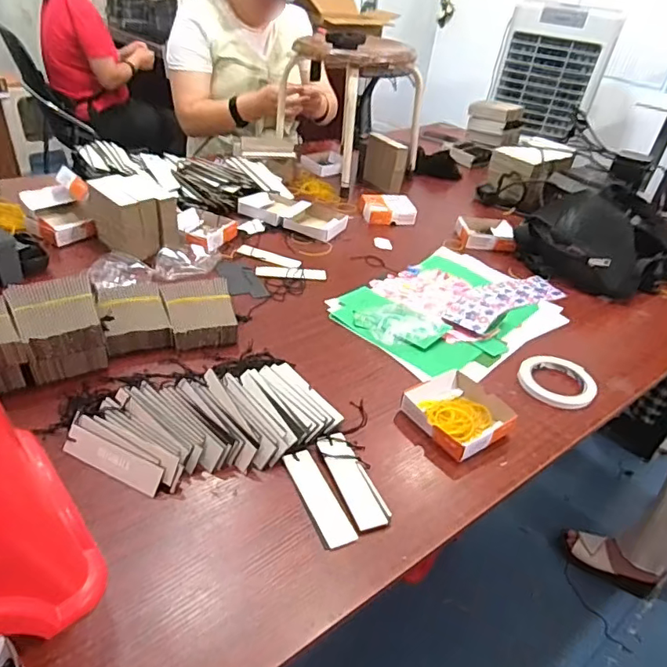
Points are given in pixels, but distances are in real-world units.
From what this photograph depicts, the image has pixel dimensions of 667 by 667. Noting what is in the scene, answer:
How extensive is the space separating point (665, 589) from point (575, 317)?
0.91 m

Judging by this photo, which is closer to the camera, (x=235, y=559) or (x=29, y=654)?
(x=29, y=654)

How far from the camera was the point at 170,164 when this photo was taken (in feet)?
3.69

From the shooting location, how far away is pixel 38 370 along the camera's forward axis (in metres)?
0.62

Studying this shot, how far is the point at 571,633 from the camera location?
1177mm

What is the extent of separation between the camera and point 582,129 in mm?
1477

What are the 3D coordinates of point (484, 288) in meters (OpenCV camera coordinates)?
(0.277, -0.079, 0.959)

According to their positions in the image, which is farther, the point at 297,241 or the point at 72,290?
the point at 297,241

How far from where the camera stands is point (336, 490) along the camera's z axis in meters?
0.54

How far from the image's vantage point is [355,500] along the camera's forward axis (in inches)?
20.98

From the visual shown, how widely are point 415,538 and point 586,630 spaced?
100.3 cm

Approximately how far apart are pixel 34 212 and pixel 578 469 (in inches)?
69.46

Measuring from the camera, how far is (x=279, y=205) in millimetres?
1156

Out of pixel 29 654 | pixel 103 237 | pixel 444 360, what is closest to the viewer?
pixel 29 654

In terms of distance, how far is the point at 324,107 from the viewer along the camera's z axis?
1682 mm

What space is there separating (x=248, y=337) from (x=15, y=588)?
0.46m

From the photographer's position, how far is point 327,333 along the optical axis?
31.48 inches

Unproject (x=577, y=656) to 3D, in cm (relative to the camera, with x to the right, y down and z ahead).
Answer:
(56.9, 75.5, 113.3)

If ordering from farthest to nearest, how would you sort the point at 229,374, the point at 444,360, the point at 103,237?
the point at 103,237
the point at 444,360
the point at 229,374

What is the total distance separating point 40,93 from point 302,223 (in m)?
1.78

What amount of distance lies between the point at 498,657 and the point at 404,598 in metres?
0.24

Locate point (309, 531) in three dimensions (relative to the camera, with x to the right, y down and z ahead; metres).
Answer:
(-0.024, 0.203, 0.501)

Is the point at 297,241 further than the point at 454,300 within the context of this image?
Yes
